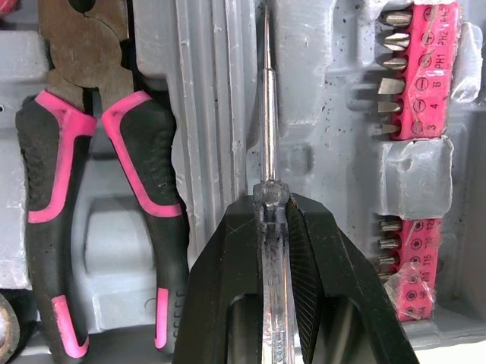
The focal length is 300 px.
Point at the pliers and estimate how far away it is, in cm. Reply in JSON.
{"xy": [55, 125], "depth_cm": 9.2}
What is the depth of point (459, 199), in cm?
12.1
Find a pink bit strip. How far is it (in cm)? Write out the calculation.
Pixel: (74, 123)
Endpoints: (59, 212), (66, 102)
Size in pixels = sqrt((66 - 59)^2 + (212 - 102)^2) = 110 px
Physical size: about 3.6 cm
Depth = focal length * physical size / size in pixels = 300 * 3.6 / 110 = 9.8 cm
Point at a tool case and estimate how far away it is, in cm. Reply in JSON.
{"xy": [198, 47], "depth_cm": 9.3}
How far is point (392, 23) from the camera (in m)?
0.101
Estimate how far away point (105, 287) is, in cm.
11.5
